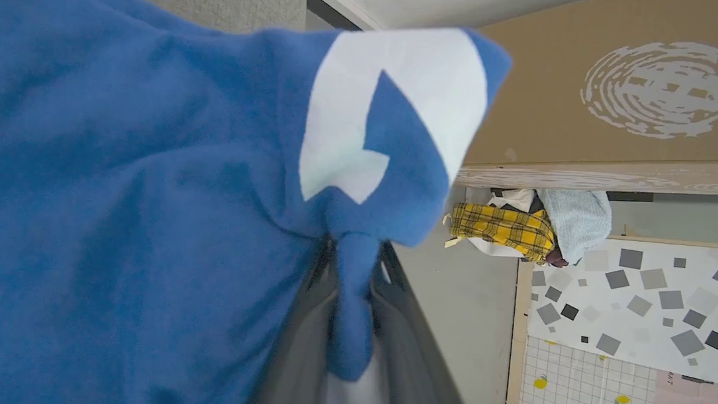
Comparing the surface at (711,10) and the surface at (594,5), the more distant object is the surface at (594,5).
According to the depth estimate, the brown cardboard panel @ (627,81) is 38.2 centimeters from the camera.
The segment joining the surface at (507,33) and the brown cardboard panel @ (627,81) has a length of 17.6 centimeters.
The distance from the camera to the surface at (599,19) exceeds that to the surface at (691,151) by 6.5 centimeters.
